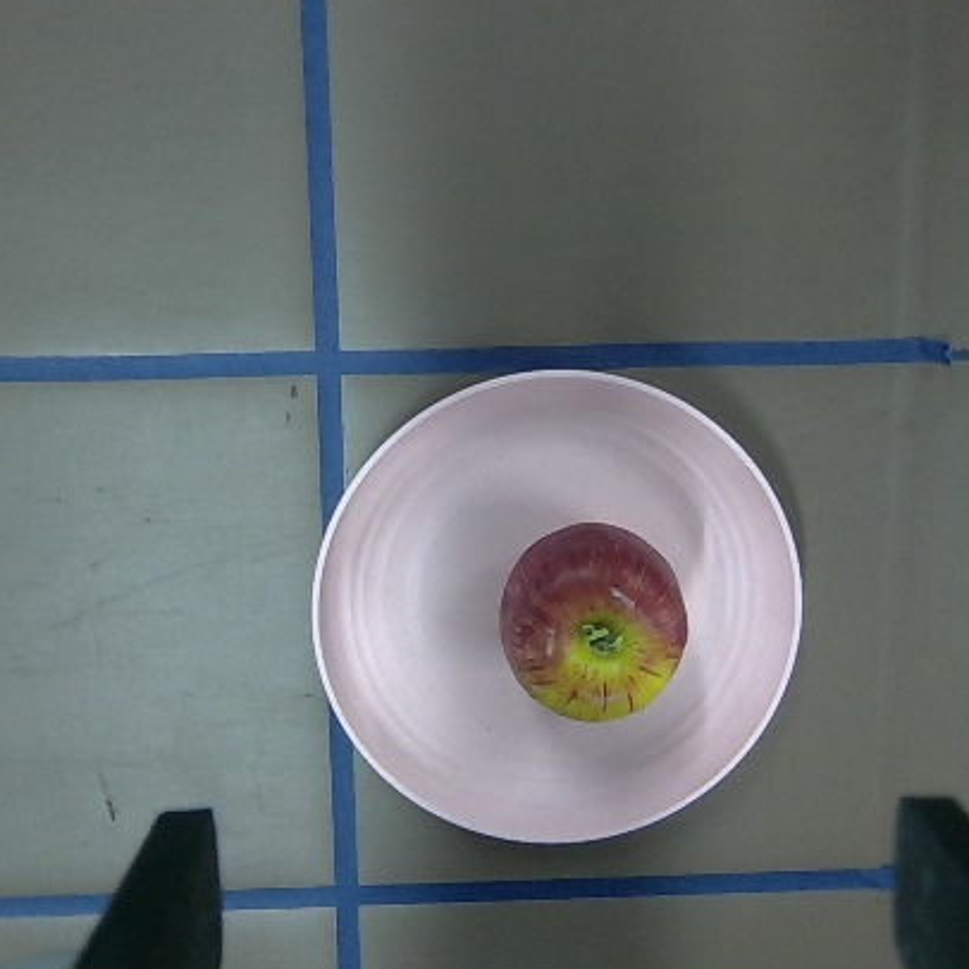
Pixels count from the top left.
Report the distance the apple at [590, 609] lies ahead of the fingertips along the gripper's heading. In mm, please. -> 244
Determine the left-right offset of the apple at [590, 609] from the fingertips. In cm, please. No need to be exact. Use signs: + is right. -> 3
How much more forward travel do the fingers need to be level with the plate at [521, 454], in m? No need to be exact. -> 0.30
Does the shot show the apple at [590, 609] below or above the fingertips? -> above
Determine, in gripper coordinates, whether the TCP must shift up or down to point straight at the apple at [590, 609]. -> down
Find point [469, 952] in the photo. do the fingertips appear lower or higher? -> higher
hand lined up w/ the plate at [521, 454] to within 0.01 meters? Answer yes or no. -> no
